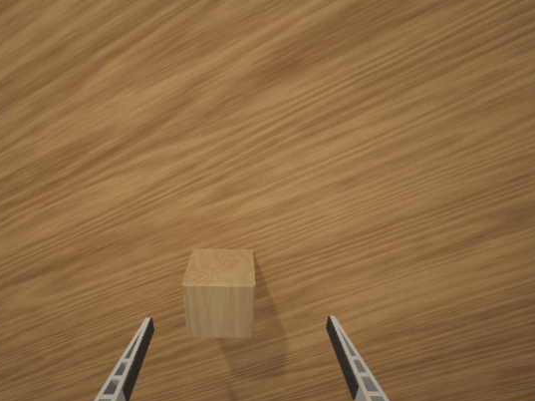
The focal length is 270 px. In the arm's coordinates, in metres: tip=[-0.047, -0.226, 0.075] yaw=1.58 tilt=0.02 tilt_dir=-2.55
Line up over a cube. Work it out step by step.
Cube: pixel (219, 293)
Spot straight below the gripper: (240, 304)
Offset right in the image ~ -0.013 m
Offset up in the image ~ 0.009 m
Image right, in the arm's axes = (cos(yaw), sin(yaw)) = (cos(1.58), sin(1.58)) = (-0.009, 1.000)
Image up, in the arm's axes = (-sin(yaw), cos(yaw)) = (-1.000, -0.009)
Move = offset right * image right + offset up * image up = -0.013 * (-0.009, 1.000) + 0.009 * (-1.000, -0.009) = (-0.009, -0.013) m
Target = tip + move = (-0.047, -0.226) + (-0.009, -0.013) = (-0.056, -0.239) m
Length of the move = sqrt((-0.009)**2 + (-0.013)**2) = 0.016 m
Lined up to begin with (within 0.02 m)? 0.016 < 0.02, so yes
